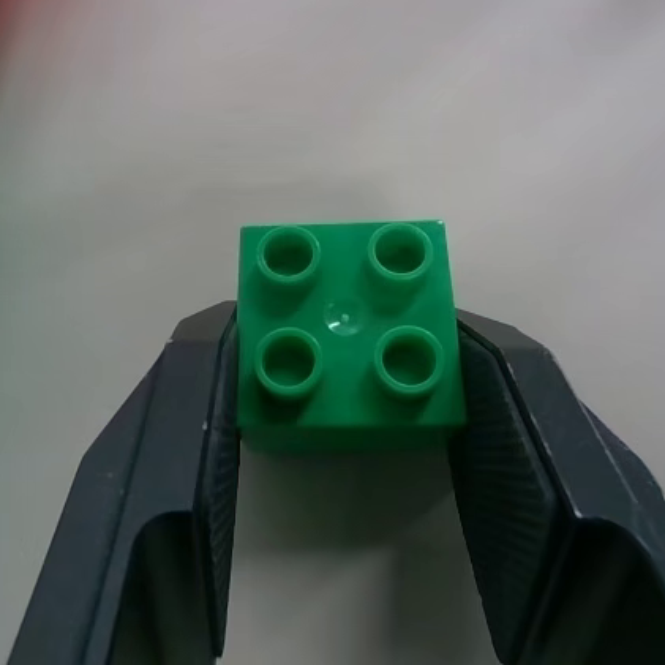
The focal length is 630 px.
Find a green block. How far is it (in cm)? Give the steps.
Location: (345, 334)
Edge pixels: (240, 337), (457, 331)
Apparent size = sqrt((457 - 240)^2 + (337 - 331)^2) = 217 px
Actual size: about 2.9 cm
Depth = focal length * actual size / apparent size = 630 * 2.9 / 217 = 8.4 cm
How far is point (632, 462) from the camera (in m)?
0.061
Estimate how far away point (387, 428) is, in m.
0.078
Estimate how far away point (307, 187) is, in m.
0.119
